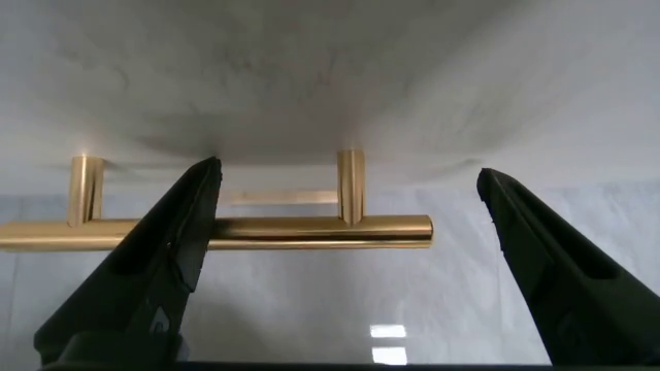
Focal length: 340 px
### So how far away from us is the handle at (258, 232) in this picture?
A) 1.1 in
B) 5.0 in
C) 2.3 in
B

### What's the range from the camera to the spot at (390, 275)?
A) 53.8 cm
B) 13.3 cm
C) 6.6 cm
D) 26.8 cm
A

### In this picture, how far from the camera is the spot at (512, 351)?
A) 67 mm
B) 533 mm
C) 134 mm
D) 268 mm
B

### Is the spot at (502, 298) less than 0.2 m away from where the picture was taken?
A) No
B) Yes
A

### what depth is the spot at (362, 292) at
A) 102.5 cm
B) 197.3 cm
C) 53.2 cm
C

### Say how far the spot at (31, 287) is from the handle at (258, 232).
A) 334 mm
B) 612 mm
B

